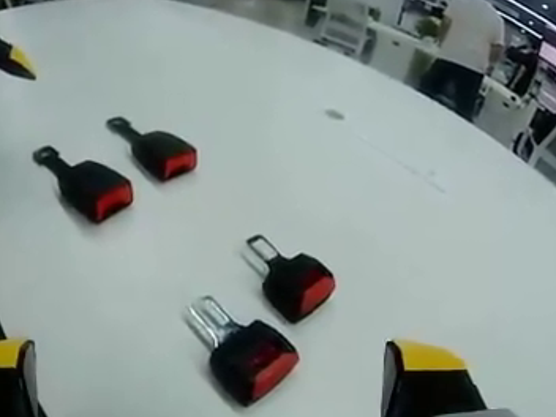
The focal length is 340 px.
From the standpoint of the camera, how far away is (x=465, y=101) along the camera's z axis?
2355 millimetres

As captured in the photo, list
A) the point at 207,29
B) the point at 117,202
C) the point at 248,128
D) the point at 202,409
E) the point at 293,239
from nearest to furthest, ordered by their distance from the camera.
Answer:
1. the point at 202,409
2. the point at 117,202
3. the point at 293,239
4. the point at 248,128
5. the point at 207,29

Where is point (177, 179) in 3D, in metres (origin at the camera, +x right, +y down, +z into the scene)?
(-0.116, -0.034, 0.375)

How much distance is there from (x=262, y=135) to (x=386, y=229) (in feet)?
0.779

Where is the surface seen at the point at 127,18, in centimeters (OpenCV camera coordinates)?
(-51.7, -71.4, 100.1)

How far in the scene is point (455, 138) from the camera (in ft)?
2.808

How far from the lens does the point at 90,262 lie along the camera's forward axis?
25.3 cm

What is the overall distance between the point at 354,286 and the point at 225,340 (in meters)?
0.156

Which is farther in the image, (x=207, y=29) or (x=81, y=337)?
(x=207, y=29)

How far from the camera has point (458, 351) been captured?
0.298 m

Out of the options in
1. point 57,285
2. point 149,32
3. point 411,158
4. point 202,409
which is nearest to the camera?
point 202,409

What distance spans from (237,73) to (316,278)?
57.2cm

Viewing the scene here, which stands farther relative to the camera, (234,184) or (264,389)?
(234,184)

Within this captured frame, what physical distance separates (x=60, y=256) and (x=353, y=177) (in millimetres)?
402

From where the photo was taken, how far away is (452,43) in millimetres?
2184

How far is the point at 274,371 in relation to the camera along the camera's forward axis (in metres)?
0.208

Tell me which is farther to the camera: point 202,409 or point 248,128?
point 248,128

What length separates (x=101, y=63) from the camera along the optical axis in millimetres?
594

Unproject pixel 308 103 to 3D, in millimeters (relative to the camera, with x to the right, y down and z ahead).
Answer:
(71, -217, 678)

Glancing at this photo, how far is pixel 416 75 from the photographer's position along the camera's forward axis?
2.941 metres

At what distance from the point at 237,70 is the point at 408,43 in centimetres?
289.0

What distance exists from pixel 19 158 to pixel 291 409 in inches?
15.86

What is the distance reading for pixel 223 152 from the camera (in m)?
0.447
